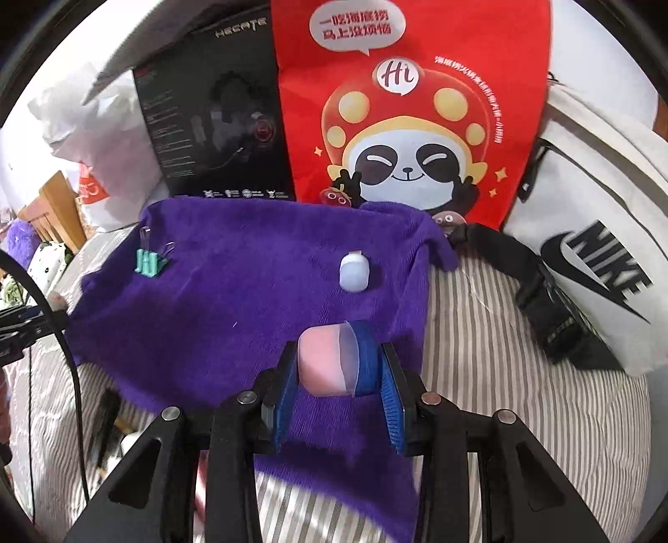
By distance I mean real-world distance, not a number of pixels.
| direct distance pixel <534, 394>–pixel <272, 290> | 9 inches |
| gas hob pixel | Not visible |
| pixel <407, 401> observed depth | 3 inches |
